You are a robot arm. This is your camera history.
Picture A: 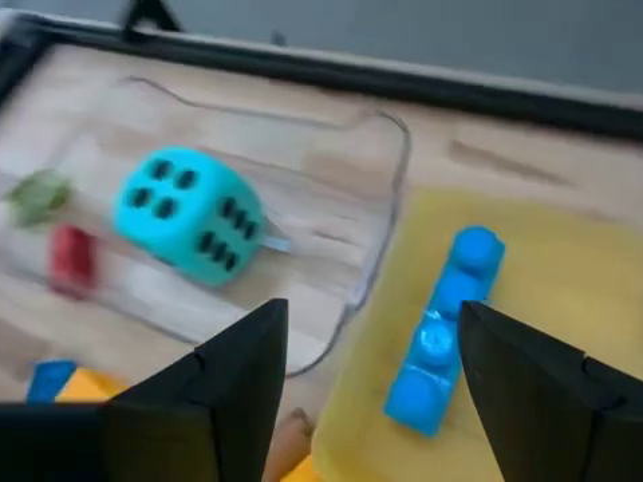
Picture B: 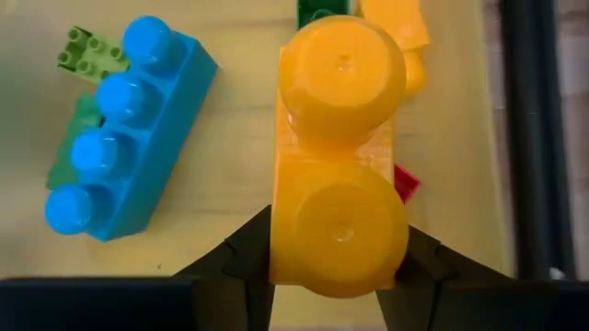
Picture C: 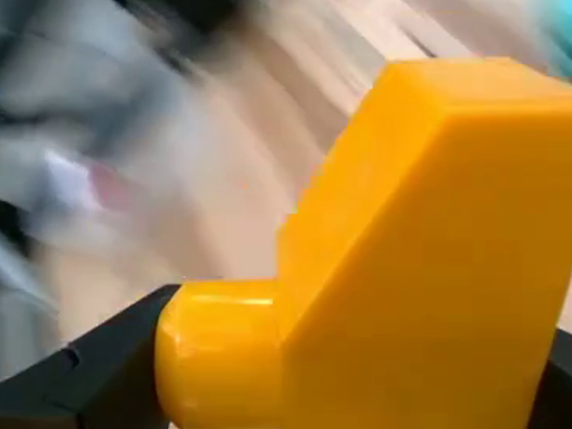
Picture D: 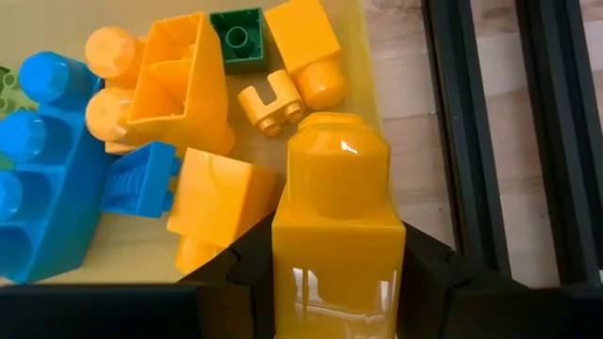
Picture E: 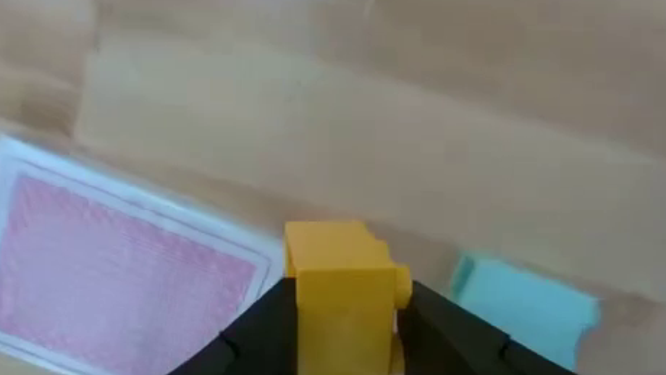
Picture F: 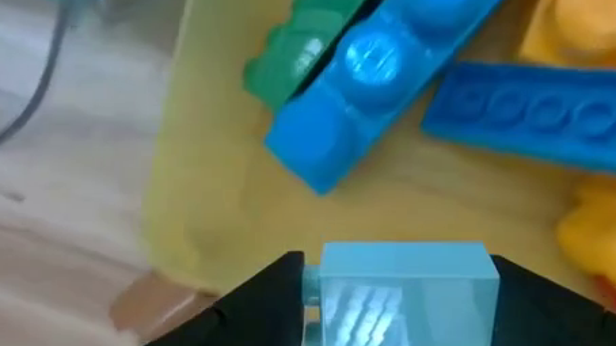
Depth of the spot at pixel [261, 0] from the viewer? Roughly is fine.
0.18 m
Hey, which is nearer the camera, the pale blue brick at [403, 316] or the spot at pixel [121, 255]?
The pale blue brick at [403, 316]
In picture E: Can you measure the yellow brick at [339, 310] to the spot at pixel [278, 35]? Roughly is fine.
0.09 m
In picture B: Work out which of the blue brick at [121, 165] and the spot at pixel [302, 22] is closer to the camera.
The blue brick at [121, 165]
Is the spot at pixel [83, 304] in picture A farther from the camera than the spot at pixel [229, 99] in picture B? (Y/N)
Y
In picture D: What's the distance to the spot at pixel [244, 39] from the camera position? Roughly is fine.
0.19 m
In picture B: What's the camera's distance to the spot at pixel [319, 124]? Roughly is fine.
0.07 m
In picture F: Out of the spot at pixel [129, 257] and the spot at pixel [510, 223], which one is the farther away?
The spot at pixel [129, 257]
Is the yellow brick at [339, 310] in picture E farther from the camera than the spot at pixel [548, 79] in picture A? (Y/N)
N
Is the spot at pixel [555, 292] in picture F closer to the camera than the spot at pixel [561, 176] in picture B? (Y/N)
Y
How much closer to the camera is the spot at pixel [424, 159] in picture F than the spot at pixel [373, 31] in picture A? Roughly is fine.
1.44 m
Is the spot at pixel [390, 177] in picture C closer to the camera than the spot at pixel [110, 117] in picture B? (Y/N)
Y
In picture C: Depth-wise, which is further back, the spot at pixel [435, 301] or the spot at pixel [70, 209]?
The spot at pixel [70, 209]
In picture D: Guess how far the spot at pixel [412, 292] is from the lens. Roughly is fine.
0.08 m
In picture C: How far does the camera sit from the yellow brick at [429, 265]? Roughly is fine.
0.06 m
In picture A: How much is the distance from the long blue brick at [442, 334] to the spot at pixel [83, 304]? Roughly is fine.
0.32 m
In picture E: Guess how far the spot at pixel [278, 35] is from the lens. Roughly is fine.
0.14 m
